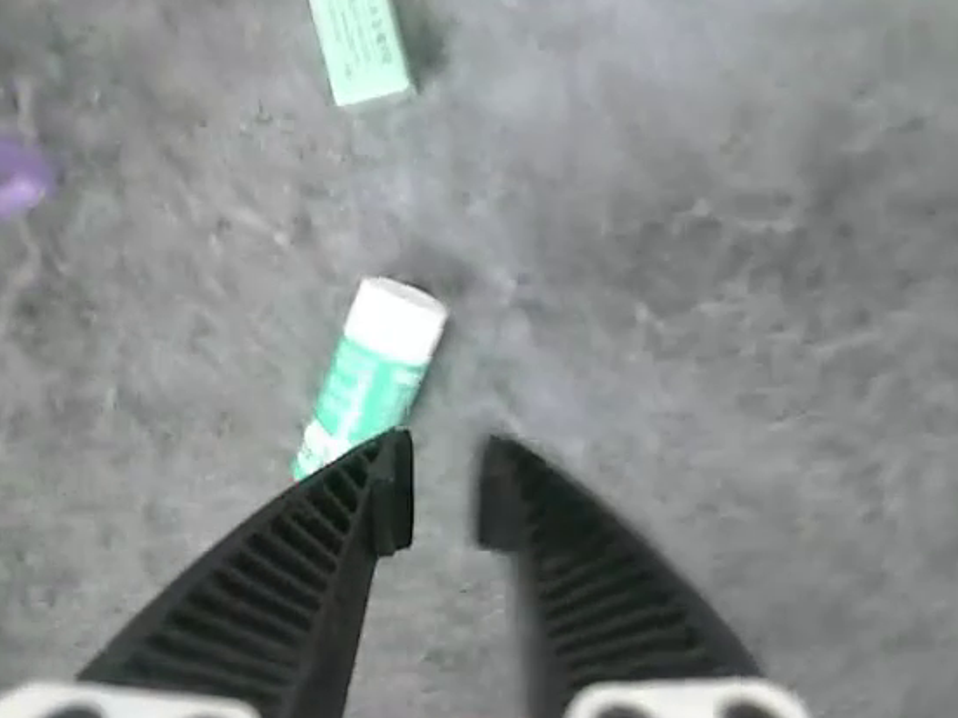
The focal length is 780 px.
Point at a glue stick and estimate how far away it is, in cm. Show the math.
Location: (372, 369)
Opposite edges: (327, 372), (413, 404)
Apparent size = sqrt((413 - 327)^2 + (404 - 372)^2) = 92 px
Actual size: about 2.1 cm
Distance from the camera = focal length * actual size / apparent size = 780 * 2.1 / 92 = 17.8 cm
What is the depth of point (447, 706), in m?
0.197
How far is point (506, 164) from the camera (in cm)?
17.7
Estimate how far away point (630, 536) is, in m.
0.104
